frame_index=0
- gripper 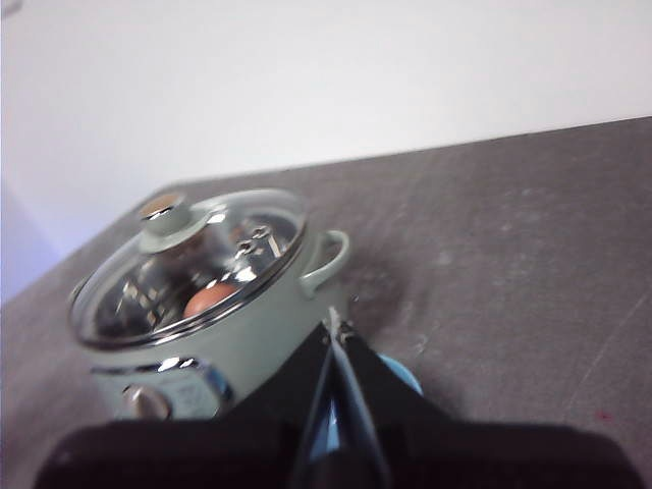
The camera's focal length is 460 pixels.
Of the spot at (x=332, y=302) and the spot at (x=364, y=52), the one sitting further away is the spot at (x=364, y=52).
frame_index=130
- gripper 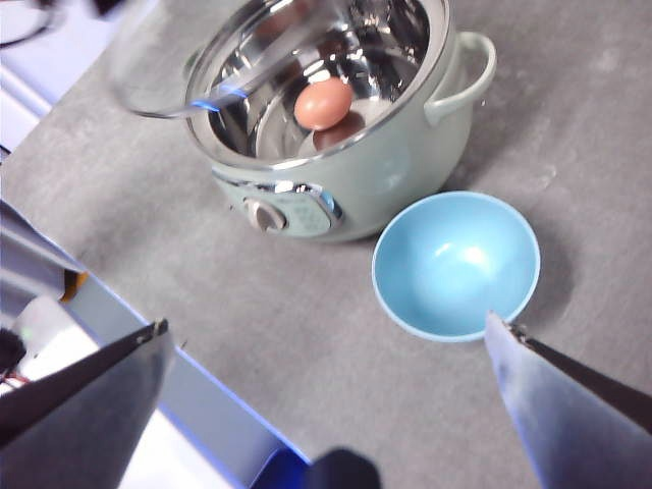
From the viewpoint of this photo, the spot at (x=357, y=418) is 361 mm away.
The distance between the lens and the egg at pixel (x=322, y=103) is 422 mm.
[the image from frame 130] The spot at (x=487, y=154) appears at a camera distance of 432 mm.
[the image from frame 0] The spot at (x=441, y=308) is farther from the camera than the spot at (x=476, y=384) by 87 mm.
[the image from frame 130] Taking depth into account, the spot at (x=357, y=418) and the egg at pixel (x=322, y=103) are 274 mm apart.
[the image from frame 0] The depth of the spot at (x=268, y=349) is 369 mm.
